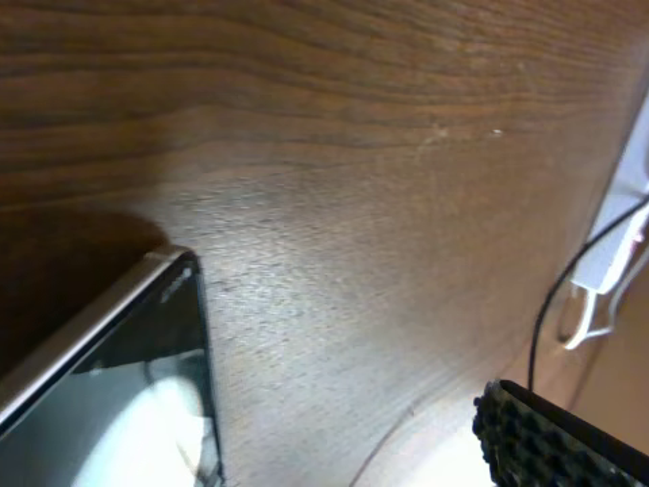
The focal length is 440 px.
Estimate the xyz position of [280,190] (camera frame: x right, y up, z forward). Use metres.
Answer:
(-0.012, 0.015, 0.120)

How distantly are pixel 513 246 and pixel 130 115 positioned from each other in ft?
0.776

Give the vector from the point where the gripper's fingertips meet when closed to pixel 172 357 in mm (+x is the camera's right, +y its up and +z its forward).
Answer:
(-25, 8, 1)

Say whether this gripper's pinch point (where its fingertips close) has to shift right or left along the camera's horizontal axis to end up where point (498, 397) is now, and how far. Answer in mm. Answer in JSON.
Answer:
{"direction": "right", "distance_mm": 46}

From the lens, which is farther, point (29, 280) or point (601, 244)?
point (601, 244)

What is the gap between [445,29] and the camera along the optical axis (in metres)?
0.145

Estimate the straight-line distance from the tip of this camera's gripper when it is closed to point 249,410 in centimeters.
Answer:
5.8

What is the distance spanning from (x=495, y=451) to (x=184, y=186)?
0.090 m

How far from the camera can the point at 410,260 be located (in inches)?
7.27

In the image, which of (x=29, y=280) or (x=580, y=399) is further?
(x=580, y=399)

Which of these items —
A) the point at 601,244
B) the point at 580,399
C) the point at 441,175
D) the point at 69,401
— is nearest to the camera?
the point at 69,401

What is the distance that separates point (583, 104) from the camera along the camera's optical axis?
0.261 meters

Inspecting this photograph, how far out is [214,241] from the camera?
0.110m

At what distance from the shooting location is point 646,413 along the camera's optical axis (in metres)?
0.790

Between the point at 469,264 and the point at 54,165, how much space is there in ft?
0.651

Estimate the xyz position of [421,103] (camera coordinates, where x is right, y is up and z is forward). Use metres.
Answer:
(0.032, 0.047, 0.150)

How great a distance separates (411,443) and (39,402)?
24.6 centimetres

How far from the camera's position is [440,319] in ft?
0.757

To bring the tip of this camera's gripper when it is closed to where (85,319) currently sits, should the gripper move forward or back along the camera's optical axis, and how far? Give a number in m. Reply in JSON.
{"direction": "back", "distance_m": 0.017}

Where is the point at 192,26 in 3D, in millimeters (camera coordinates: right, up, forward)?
(-26, 44, 86)

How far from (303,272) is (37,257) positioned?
77 millimetres

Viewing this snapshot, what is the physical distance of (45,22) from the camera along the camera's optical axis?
0.068 meters

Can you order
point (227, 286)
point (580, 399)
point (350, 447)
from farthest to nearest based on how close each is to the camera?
1. point (580, 399)
2. point (350, 447)
3. point (227, 286)

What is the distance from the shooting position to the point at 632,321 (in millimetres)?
775

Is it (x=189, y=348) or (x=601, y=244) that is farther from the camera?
(x=601, y=244)

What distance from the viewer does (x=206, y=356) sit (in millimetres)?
108

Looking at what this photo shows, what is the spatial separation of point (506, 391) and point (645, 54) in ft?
1.035
